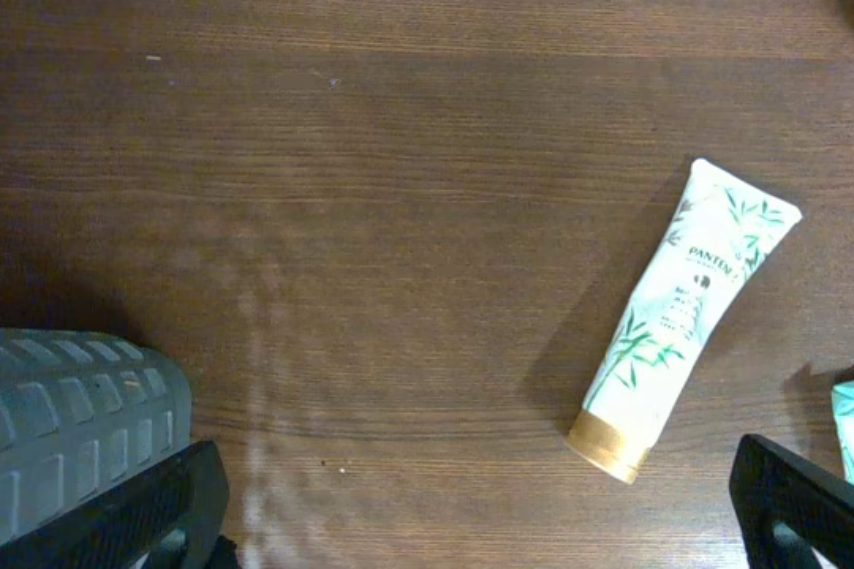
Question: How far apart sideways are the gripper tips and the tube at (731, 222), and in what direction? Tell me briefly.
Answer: To line the gripper up with the tube at (731, 222), it needs to move 16.3cm right.

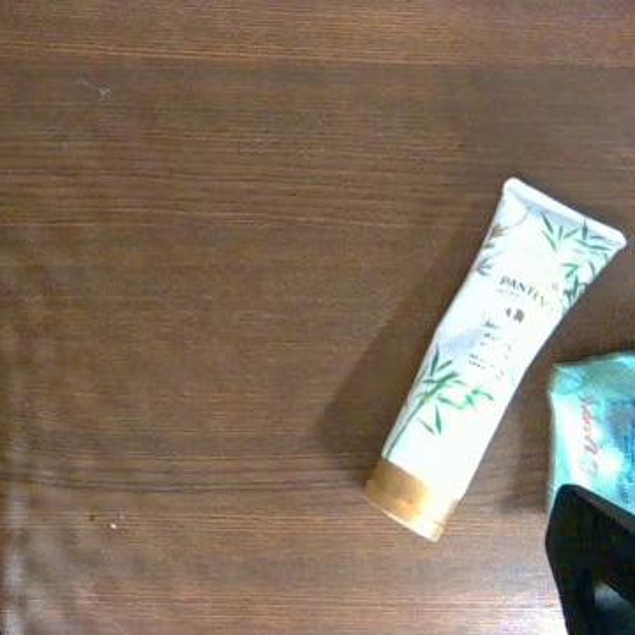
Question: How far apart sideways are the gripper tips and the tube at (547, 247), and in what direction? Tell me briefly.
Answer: To line the gripper up with the tube at (547, 247), it needs to move 16.3cm right.

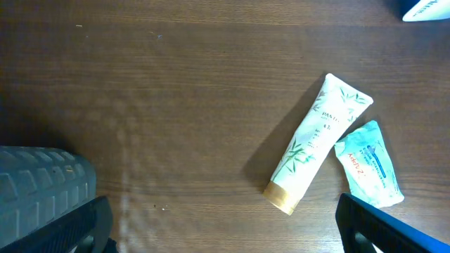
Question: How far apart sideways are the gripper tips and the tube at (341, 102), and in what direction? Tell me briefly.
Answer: To line the gripper up with the tube at (341, 102), it needs to move 16.9cm right.

